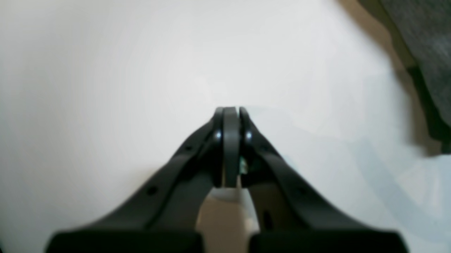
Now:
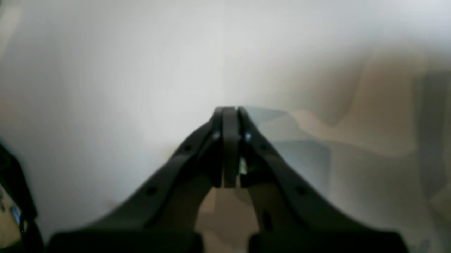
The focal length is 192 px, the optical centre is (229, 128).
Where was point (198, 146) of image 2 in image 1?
on the gripper
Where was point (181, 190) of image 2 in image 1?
on the gripper
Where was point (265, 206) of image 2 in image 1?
on the gripper
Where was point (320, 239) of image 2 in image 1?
on the gripper
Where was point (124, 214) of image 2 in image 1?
on the gripper
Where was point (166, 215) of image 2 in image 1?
on the gripper
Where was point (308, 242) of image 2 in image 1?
on the gripper
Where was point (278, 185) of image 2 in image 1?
on the gripper
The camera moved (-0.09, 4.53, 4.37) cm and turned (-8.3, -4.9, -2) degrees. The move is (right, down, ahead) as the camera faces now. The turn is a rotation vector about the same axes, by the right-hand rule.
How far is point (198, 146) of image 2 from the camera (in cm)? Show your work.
Match in image 1: it moves with the camera, so can't triangulate
Depth by eye ≈ 8.6 cm
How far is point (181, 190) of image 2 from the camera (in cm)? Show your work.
Match in image 1: it moves with the camera, so can't triangulate
Depth by eye ≈ 7.0 cm
